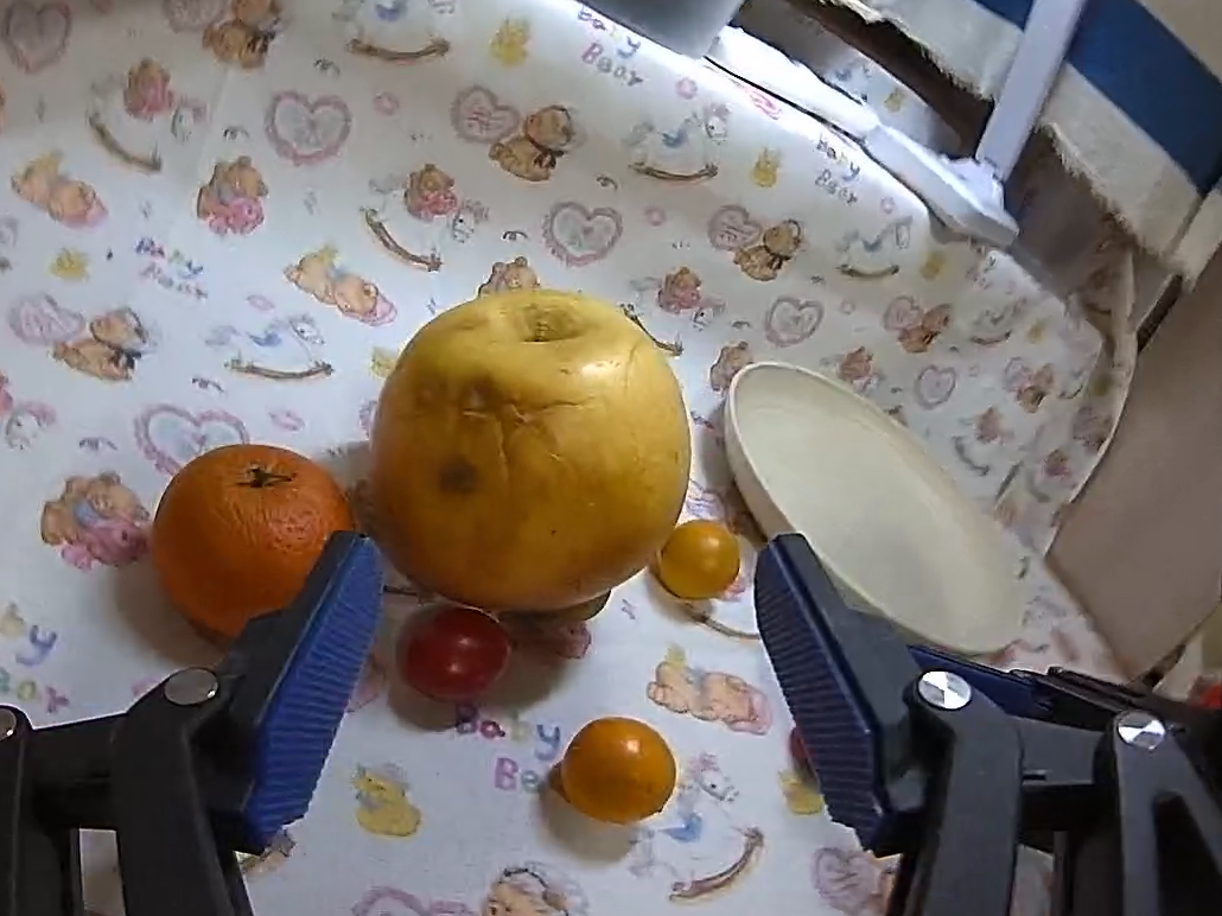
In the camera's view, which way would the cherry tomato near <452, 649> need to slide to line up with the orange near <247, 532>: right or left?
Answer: Left
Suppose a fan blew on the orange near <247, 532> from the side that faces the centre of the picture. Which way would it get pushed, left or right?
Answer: Left
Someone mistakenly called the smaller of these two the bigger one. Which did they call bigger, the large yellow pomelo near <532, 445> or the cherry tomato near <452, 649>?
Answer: The cherry tomato
